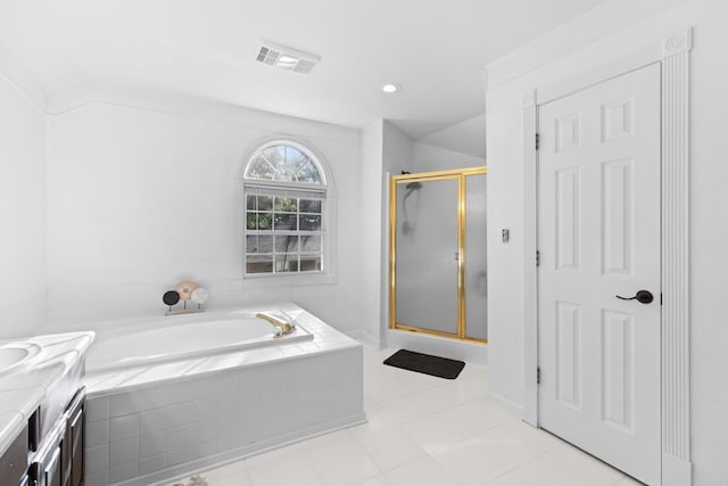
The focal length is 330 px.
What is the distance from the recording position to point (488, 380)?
2.52 m

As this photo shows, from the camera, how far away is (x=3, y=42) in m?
2.01

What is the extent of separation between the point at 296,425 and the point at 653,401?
6.25ft

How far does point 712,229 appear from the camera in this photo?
57.6 inches

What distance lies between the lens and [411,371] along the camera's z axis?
10.0 feet

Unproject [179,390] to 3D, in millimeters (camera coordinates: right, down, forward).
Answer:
(-968, 774, 1746)

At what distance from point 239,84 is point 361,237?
205 cm

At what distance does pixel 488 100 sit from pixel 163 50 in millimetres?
2341

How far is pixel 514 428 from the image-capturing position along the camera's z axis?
7.02 ft

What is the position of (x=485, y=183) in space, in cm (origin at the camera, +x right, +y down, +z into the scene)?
(117, -57, 323)

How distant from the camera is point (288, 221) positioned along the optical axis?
375 centimetres

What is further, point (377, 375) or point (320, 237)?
point (320, 237)

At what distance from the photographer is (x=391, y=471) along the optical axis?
177 cm

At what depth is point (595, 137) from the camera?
1.85 meters

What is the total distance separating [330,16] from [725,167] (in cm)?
209

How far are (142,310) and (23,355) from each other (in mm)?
1770

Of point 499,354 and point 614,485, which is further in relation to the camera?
point 499,354

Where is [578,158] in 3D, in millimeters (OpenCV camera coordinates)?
(1240, -487, 1929)

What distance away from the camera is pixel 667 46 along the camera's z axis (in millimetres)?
1587

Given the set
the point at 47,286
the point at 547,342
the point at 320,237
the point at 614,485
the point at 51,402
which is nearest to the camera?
the point at 51,402

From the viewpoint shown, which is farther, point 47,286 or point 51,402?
point 47,286

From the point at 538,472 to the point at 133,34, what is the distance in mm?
3482

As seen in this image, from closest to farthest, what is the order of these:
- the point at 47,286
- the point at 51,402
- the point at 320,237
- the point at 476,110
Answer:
the point at 51,402 < the point at 47,286 < the point at 476,110 < the point at 320,237
